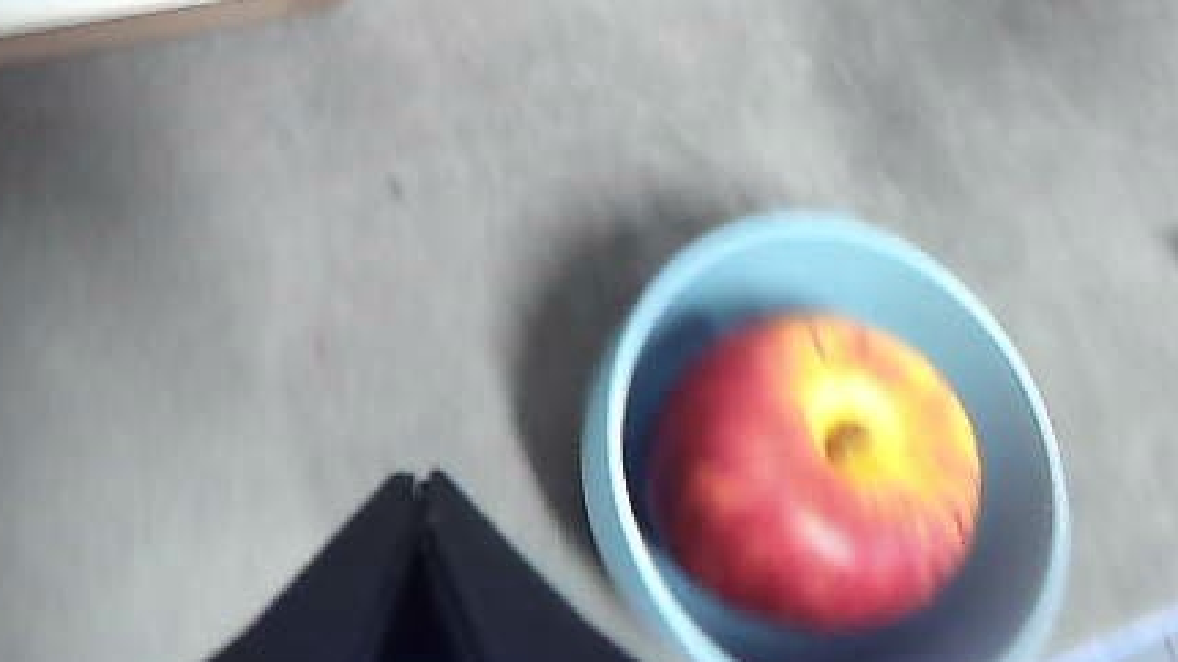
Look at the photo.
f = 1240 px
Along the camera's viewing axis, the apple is 27.4cm out.
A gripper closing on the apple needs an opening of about 7.3cm.
